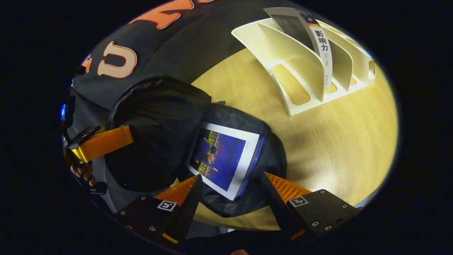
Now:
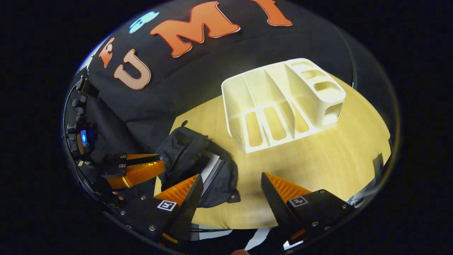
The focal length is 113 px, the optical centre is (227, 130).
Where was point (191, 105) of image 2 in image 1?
[193, 76]
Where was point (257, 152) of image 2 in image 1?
[307, 114]
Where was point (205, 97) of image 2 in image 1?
[209, 62]
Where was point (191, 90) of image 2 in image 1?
[190, 57]
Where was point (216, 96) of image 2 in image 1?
[222, 59]
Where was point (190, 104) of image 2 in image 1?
[192, 75]
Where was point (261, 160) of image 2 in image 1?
[316, 126]
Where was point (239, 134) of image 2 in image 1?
[278, 87]
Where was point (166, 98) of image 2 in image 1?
[161, 75]
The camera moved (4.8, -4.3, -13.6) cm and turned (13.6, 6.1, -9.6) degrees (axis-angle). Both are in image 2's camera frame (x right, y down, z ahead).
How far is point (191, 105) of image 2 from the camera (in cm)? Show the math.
Same point in image 1: (193, 76)
Lens distortion: too large to triangulate
Depth ≈ 73.1 cm
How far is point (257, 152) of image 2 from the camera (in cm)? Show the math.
Same point in image 1: (307, 114)
Lens distortion: too large to triangulate
Depth ≈ 34.0 cm
